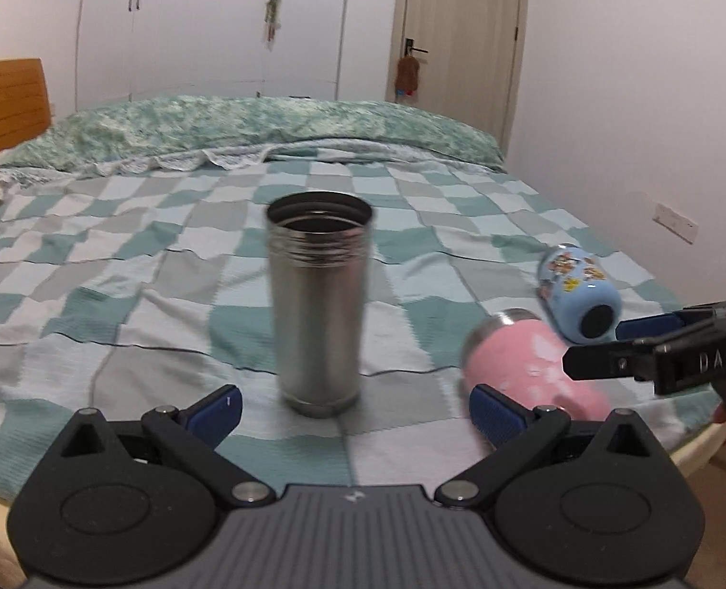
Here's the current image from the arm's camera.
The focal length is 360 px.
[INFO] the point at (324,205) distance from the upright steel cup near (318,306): 2.4 inches
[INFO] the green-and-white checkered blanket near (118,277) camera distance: 14.4 inches
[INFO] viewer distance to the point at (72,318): 11.1 inches
